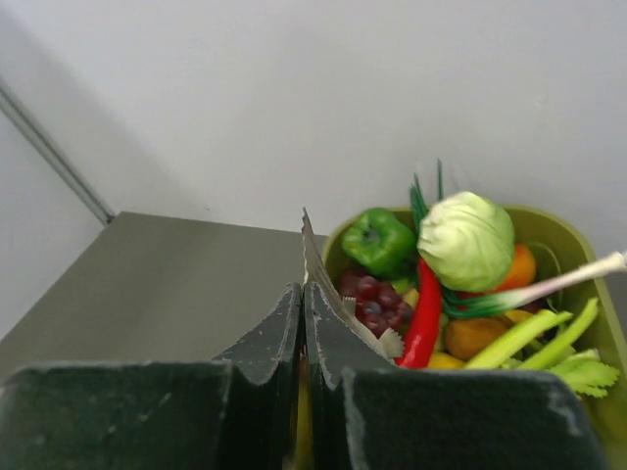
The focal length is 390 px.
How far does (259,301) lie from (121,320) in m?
0.261

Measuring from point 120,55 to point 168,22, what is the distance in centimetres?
12.3

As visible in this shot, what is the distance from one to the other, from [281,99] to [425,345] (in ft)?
1.196

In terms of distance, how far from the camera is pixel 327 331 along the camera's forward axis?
95mm

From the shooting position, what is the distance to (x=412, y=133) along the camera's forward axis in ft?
1.602

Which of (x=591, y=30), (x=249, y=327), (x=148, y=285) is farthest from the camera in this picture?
(x=148, y=285)

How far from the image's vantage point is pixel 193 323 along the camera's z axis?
0.641 meters

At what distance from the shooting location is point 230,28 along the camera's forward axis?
1.548 feet

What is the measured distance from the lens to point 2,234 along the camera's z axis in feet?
2.518

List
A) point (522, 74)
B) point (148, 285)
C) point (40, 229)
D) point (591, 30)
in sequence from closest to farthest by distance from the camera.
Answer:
point (591, 30) → point (522, 74) → point (148, 285) → point (40, 229)

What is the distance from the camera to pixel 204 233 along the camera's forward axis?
31.27 inches

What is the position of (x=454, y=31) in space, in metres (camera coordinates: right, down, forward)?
(0.142, -0.209, 0.385)

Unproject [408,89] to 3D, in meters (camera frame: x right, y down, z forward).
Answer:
(0.111, -0.174, 0.447)

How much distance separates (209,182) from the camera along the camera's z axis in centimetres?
72.0

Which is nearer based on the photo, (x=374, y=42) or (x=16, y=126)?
(x=374, y=42)

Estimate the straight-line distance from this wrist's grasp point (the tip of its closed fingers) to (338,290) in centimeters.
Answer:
29.9

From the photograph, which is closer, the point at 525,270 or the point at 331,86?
the point at 525,270

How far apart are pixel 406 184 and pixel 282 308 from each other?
474mm

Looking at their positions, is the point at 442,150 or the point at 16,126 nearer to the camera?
the point at 442,150

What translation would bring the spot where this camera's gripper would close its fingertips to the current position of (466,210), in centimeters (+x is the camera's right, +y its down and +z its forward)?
(14.7, -4.7, 20.9)

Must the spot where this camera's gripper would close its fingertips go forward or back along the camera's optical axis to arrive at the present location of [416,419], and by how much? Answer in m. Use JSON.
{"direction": "back", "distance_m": 0.118}

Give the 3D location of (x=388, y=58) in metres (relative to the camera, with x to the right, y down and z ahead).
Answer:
(0.084, -0.202, 0.429)

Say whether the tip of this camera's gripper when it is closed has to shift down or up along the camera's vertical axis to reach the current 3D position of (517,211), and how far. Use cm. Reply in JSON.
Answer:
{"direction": "up", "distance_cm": 5.0}

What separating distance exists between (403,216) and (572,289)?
7.37 inches

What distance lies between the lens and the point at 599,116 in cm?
39.3

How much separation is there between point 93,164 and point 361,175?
1.993 feet

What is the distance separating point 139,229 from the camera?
2.819ft
